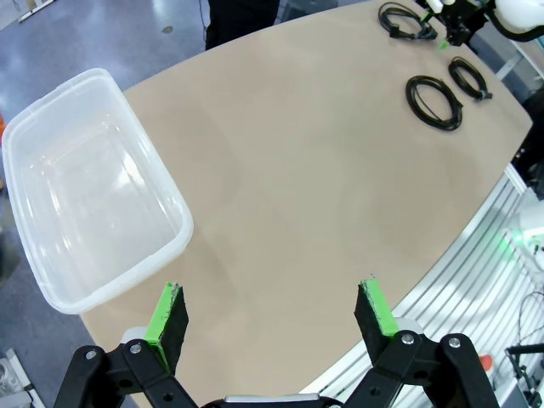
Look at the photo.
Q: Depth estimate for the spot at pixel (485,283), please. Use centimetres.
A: 64.1 centimetres
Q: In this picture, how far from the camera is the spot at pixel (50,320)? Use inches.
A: 41.6 inches
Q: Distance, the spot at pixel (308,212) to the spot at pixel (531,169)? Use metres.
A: 2.290 metres
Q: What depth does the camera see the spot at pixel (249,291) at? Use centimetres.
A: 43.0 centimetres
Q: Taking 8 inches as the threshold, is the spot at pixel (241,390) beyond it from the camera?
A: Yes
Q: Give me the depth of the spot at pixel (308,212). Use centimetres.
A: 48.3 centimetres
